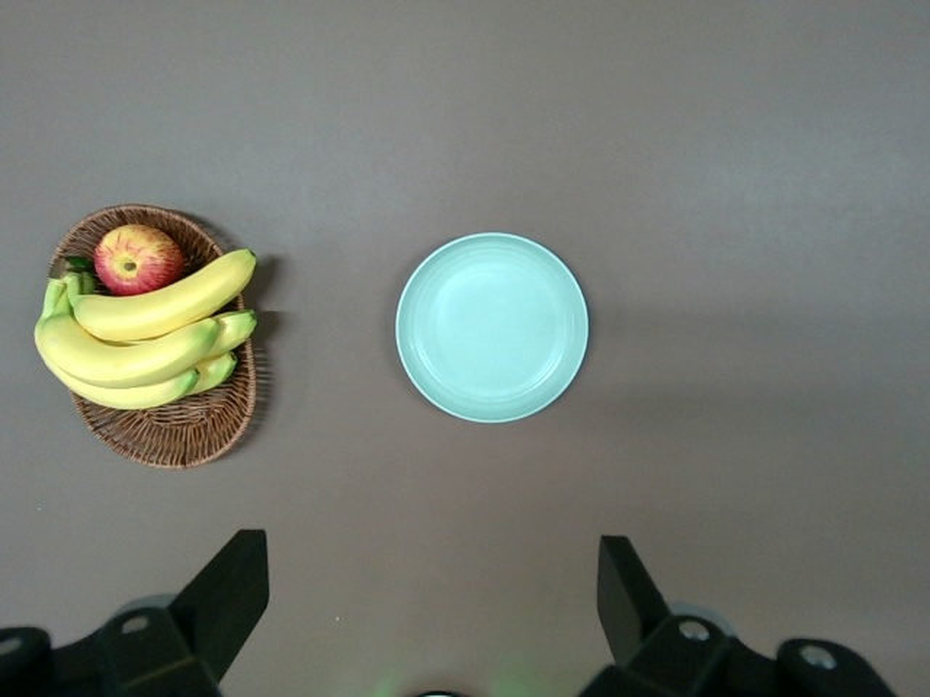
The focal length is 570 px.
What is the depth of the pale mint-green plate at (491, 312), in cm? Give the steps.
Actual size ~ 19.9 cm
Edge pixels: (395, 327), (587, 327)
Apparent size = 587 - 395 = 192 px
Distance = focal length * actual size / apparent size = 570 * 19.9 / 192 = 59.1 cm
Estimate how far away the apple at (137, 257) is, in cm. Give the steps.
Actual size ~ 6.3 cm
Edge pixels: (127, 226), (148, 291)
Apparent size = sqrt((148 - 127)**2 + (291 - 226)**2) = 68 px
Distance = focal length * actual size / apparent size = 570 * 6.3 / 68 = 52.8 cm
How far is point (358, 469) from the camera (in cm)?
64.2
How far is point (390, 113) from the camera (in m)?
0.568
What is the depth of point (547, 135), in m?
0.569
